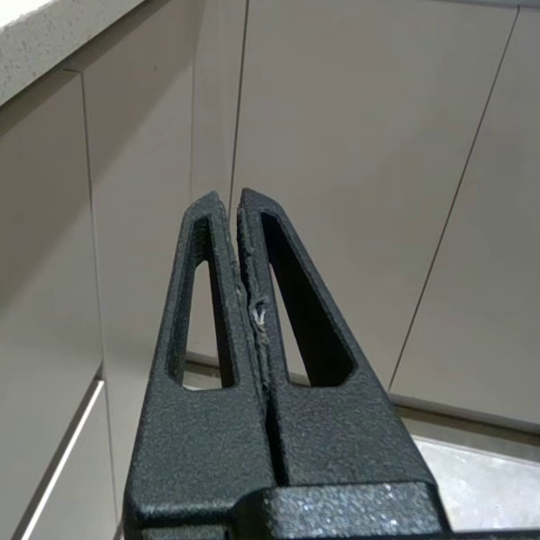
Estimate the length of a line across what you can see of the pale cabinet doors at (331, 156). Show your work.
Physical size: about 31.7 cm
Endpoints: (237, 125), (454, 198)
Size in the image = sqrt((454 - 237)^2 + (198 - 125)^2) = 229 px
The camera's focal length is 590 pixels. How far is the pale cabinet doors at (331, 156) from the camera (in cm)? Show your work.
Distance = focal length * physical size / size in the image = 590 * 31.7 / 229 = 81.7 cm
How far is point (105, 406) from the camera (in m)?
0.65
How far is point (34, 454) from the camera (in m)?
0.47
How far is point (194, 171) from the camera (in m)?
0.85
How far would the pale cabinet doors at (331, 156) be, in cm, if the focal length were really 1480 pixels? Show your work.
Distance = focal length * physical size / size in the image = 1480 * 31.7 / 229 = 204.9 cm
